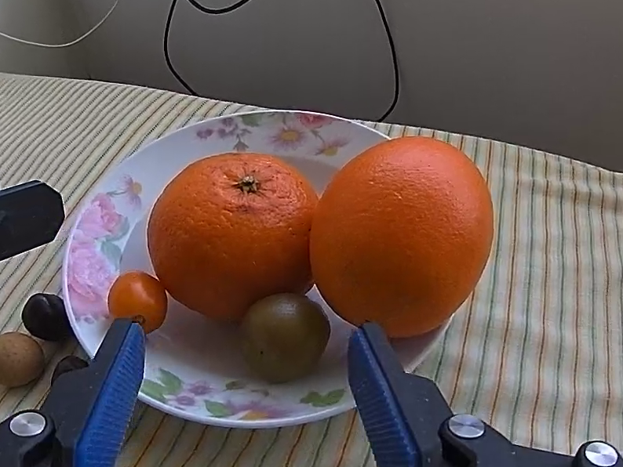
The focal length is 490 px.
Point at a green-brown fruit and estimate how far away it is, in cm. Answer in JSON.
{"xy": [286, 338], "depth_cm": 15.9}
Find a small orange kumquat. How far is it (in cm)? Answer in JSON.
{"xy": [139, 299], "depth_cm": 17.6}
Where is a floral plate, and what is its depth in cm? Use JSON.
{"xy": [208, 405], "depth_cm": 15.4}
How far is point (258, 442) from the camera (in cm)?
16.7
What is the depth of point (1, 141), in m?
0.34
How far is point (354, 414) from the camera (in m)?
0.17
